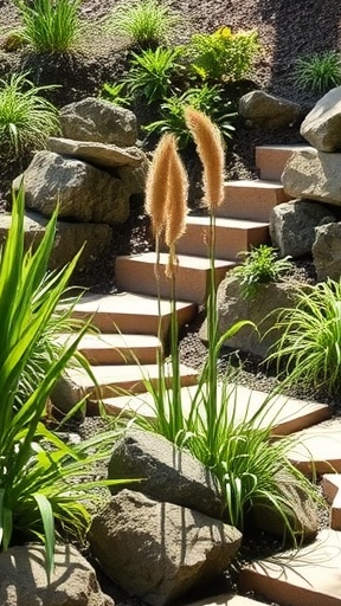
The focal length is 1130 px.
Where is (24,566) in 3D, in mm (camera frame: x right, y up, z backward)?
(-370, -666, -2960)

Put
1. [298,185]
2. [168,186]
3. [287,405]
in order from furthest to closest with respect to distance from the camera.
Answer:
1. [298,185]
2. [287,405]
3. [168,186]

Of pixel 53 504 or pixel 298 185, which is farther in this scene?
pixel 298 185

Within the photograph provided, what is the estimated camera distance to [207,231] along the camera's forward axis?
5694mm

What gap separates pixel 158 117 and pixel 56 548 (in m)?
4.07

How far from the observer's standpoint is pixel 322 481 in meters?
3.91

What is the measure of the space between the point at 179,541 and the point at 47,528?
1.41 ft

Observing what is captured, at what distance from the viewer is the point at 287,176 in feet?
18.3

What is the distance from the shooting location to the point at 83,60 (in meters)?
7.14

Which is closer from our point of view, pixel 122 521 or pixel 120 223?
pixel 122 521

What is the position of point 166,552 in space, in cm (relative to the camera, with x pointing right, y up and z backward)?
(-1, -66, -309)

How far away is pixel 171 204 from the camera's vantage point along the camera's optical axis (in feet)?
9.30

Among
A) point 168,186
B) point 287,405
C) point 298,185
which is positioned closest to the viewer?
point 168,186

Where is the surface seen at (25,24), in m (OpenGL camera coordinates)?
(-0.97, 1.86, -7.47)

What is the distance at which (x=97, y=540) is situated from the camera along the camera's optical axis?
10.6 feet

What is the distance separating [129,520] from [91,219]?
9.84ft

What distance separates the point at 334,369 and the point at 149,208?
202cm

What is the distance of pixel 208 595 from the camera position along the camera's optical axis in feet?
10.5

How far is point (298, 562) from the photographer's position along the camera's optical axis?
3.33 meters

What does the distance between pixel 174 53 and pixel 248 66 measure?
495 mm

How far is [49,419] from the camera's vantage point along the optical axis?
12.6 feet

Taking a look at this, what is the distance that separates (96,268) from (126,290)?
22cm
